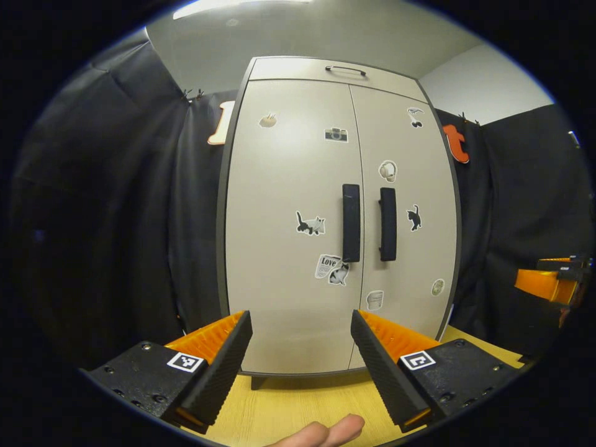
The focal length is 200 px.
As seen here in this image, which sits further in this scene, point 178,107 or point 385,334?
point 178,107

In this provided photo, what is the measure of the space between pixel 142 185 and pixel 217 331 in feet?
2.40

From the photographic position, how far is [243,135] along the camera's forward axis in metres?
0.34

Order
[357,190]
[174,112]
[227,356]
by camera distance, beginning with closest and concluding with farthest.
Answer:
[227,356], [357,190], [174,112]

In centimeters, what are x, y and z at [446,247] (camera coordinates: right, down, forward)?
(32.3, 5.8, 34.3)

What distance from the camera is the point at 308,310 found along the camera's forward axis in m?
0.33

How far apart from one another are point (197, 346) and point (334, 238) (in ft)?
0.94

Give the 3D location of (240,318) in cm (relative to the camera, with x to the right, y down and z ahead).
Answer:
(-4.3, 8.1, 12.8)

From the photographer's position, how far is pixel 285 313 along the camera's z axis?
329 millimetres

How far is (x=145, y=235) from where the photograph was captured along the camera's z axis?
0.58 meters

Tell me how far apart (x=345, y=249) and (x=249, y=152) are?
0.841 ft

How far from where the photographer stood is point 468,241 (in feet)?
2.44

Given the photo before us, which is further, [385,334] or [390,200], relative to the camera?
[390,200]

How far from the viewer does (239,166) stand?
333 millimetres

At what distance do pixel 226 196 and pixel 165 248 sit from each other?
604 mm

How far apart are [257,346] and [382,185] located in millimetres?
436

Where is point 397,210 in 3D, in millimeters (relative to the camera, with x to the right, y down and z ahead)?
(187, -29, 342)

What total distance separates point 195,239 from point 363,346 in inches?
31.12

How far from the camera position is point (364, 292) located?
33.5 cm

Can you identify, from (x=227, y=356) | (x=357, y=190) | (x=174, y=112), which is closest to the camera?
(x=227, y=356)

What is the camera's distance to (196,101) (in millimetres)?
775

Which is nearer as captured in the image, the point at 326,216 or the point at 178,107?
the point at 326,216

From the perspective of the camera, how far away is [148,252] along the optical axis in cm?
59.6
